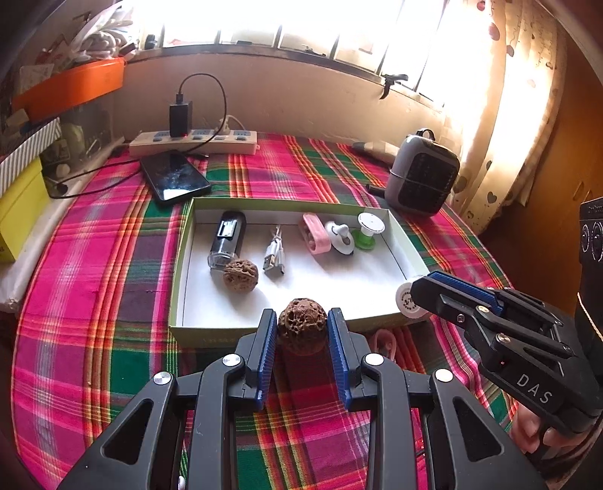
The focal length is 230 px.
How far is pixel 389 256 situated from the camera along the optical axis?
0.280 m

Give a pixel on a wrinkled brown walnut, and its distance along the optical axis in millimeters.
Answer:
[301, 327], 115 millimeters

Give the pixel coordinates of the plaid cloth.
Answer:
[94, 264]

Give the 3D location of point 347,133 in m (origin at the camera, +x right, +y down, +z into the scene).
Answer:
(0.128, -0.343, 0.574)

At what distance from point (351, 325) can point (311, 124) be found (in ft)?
1.781

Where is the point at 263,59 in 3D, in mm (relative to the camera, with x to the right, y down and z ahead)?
(-88, -453, 387)

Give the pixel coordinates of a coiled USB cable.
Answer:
[274,253]

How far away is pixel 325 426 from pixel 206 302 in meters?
0.138

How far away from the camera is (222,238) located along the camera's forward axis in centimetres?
20.8

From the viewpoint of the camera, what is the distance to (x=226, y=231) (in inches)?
8.50

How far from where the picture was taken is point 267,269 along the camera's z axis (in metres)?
0.219

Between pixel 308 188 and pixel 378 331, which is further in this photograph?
pixel 308 188

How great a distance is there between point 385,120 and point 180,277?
660 mm

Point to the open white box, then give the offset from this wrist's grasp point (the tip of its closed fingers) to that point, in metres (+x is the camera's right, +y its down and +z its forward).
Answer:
(181, 264), offset (-0.098, -0.029, 0.041)

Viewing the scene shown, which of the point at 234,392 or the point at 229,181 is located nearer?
the point at 234,392

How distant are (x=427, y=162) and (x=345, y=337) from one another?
327 millimetres

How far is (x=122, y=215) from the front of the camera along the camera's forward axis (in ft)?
0.742

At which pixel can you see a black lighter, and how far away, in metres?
(227, 241), 0.207 metres

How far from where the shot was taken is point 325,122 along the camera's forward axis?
54.2 cm

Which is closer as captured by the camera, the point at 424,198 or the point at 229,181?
the point at 229,181

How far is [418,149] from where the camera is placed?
29.2 cm

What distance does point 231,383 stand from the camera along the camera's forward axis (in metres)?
0.071
